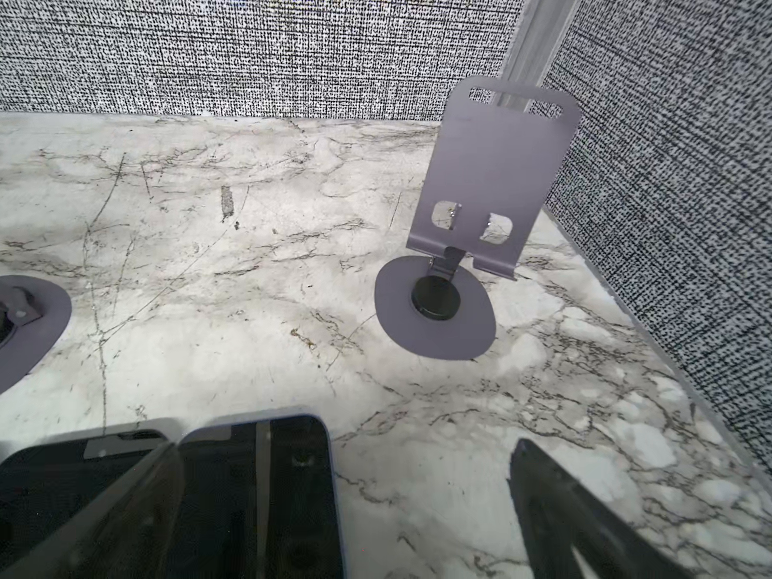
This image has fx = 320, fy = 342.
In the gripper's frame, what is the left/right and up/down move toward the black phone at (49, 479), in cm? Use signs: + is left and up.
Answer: (12.1, -4.6)
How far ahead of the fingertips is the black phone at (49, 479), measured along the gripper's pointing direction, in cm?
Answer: 2.6
